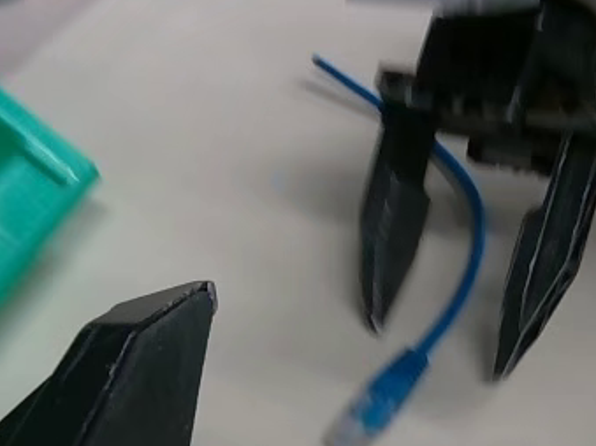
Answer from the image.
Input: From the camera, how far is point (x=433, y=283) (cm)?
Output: Roughly 23.8 centimeters
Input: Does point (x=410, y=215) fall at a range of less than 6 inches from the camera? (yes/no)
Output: No
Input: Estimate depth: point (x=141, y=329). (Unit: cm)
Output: Roughly 7.9 centimeters
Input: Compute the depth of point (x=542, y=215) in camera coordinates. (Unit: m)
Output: Roughly 0.198 meters
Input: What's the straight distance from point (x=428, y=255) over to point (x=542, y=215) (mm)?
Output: Roughly 57 millimeters
